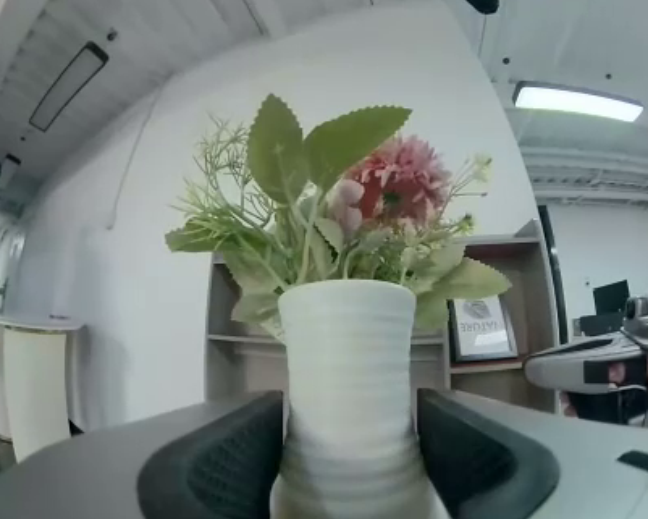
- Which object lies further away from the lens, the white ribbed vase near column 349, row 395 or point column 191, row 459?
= white ribbed vase near column 349, row 395
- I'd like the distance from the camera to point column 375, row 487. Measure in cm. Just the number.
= 6.0
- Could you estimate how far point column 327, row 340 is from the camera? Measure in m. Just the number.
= 0.075
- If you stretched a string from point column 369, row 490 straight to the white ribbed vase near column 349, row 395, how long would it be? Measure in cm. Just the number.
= 3.5
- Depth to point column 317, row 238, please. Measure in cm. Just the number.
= 9.7
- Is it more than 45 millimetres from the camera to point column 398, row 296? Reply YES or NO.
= YES
